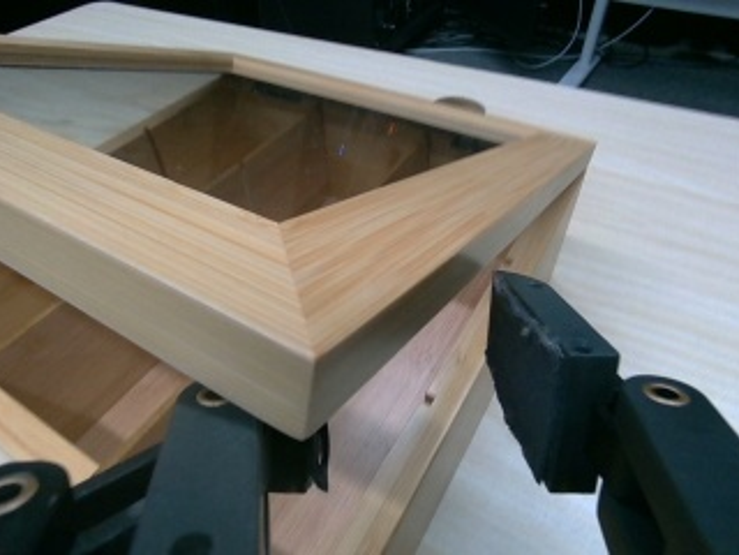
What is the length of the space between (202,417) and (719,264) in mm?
325

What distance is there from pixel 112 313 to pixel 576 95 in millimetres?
462

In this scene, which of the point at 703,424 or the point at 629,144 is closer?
the point at 703,424

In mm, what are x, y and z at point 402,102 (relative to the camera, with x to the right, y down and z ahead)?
(18, -93, 269)

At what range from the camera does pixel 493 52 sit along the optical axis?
198.7 cm

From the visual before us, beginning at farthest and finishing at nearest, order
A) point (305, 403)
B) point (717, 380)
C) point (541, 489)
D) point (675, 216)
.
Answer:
point (675, 216) → point (717, 380) → point (541, 489) → point (305, 403)

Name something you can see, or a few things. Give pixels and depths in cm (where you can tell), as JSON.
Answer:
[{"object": "box", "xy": [28, 336], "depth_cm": 19.0}, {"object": "lid", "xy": [262, 248]}]

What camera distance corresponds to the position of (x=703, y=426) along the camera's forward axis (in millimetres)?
61

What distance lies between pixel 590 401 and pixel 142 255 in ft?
0.220

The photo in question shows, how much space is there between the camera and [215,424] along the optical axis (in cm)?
6.4

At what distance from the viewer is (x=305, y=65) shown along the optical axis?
1.652 ft

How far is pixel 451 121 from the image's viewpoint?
25.8cm

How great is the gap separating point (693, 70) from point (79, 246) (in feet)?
7.508

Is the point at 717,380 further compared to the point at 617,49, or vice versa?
the point at 617,49

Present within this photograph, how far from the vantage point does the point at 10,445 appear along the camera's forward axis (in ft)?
0.488

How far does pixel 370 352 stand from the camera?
71 mm

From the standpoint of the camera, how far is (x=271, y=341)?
60 mm

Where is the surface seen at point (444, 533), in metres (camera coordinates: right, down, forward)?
(0.030, 0.101, 0.198)
